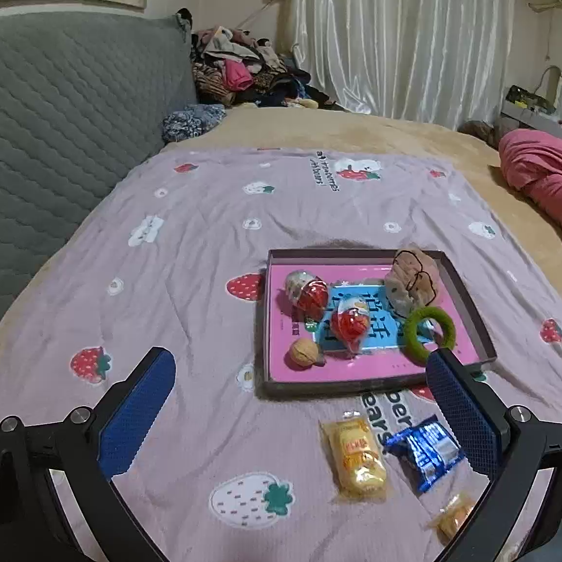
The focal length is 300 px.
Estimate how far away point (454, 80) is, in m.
2.19
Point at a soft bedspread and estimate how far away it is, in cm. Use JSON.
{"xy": [143, 274], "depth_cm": 44.2}
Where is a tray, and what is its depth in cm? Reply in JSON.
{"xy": [384, 369], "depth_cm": 35.1}
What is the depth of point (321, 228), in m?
0.56
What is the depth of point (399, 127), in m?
1.31
